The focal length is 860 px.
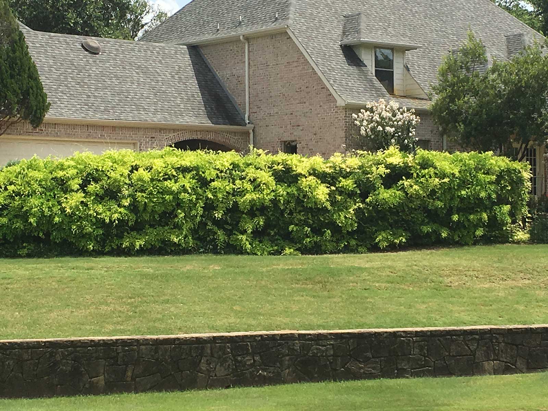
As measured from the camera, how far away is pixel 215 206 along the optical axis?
1573cm

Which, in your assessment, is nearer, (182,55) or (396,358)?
(396,358)

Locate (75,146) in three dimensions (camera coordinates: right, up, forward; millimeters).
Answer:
(-5402, 1601, 23375)

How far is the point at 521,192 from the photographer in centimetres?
1814

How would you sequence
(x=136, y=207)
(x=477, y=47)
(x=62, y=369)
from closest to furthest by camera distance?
(x=62, y=369), (x=136, y=207), (x=477, y=47)

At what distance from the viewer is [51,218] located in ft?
48.7

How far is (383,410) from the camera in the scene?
8.06m

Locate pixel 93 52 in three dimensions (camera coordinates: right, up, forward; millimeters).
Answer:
(-5422, 4598, 25781)

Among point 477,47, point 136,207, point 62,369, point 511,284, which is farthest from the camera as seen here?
point 477,47

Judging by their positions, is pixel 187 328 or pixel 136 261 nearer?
pixel 187 328

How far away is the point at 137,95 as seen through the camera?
82.6ft

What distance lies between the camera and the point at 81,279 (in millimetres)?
12219

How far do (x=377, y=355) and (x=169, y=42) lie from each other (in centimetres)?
2205

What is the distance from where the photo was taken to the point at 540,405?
323 inches

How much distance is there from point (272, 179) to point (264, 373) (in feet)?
24.4

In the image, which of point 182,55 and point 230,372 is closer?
point 230,372

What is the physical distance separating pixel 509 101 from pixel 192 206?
11338 millimetres

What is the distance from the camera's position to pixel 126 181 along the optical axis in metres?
15.4

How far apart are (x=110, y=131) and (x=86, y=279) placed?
12211 millimetres

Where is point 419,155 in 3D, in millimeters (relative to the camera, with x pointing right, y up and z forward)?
(2957, 1020, 17438)

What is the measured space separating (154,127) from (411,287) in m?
13.7

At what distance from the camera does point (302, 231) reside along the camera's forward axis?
1602 cm

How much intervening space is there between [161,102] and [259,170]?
32.1ft
